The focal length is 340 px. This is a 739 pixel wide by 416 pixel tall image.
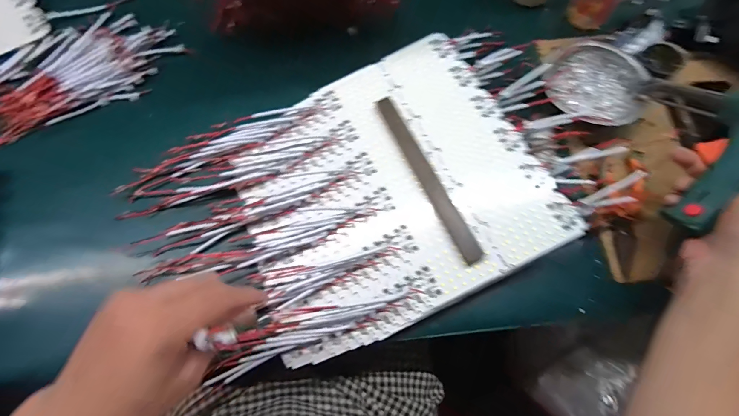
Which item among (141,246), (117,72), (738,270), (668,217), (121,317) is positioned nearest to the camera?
(121,317)

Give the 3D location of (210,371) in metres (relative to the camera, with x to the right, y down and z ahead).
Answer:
(-0.161, 0.166, 0.346)

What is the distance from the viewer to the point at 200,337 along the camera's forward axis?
0.666 ft

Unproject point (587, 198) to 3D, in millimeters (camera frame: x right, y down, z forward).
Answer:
(221, -10, 346)

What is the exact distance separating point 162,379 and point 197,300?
0.046 m

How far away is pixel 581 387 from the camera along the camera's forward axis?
0.513 meters

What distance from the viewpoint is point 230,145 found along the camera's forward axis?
1.379ft

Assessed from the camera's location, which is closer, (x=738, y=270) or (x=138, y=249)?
(x=738, y=270)

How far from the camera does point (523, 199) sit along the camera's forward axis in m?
0.359

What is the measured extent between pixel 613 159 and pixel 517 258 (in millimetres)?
204

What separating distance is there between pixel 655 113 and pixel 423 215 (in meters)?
0.348

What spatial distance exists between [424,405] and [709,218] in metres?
0.362

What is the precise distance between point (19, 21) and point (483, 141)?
0.675 m

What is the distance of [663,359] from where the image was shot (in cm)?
30.8

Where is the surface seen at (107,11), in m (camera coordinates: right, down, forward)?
(-0.394, -0.295, 0.513)

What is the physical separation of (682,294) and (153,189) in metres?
0.569

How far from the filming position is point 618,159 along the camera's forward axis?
42.2cm

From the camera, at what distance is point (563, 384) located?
535 millimetres

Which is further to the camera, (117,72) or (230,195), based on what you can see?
(117,72)

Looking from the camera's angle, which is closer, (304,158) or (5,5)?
(304,158)

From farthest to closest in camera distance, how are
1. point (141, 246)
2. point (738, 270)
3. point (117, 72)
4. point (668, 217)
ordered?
point (117, 72) > point (141, 246) > point (668, 217) > point (738, 270)

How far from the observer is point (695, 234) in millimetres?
320

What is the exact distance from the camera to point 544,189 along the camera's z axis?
357mm
